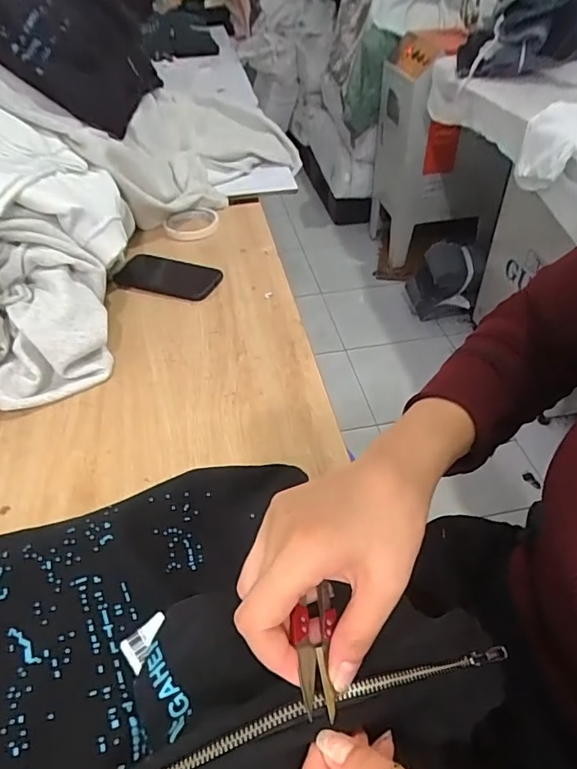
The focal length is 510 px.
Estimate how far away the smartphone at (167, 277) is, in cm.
73.1
